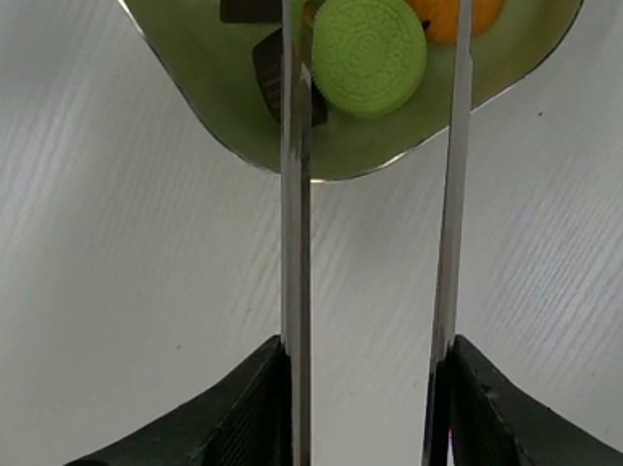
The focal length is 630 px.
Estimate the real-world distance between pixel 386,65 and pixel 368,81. 0.3 inches
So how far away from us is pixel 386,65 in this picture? 8.7 inches
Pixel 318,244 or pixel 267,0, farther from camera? pixel 318,244
